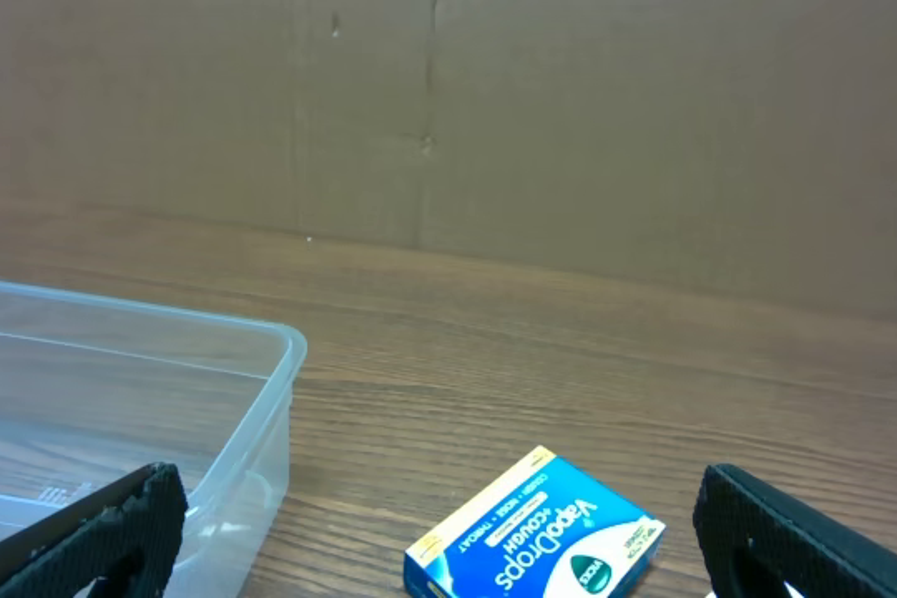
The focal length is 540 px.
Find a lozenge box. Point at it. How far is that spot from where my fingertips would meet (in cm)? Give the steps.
Where the fingertips would meet: pixel (430, 494), depth ≈ 9.5 cm
Lozenge box: pixel (548, 539), depth ≈ 26.5 cm
Ahead = object depth − fingertip depth = 26.5 − 9.5 = 17.0 cm
Right of the fingertips ≈ 5.8 cm
Down from the fingertips ≈ 8.5 cm
Total distance = √(ahead² + right² + down²) = √(17.0² + 5.8² + 8.5²) = 19.9 cm
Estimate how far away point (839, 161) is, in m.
0.52
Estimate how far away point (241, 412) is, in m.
0.31
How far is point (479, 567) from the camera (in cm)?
25.1
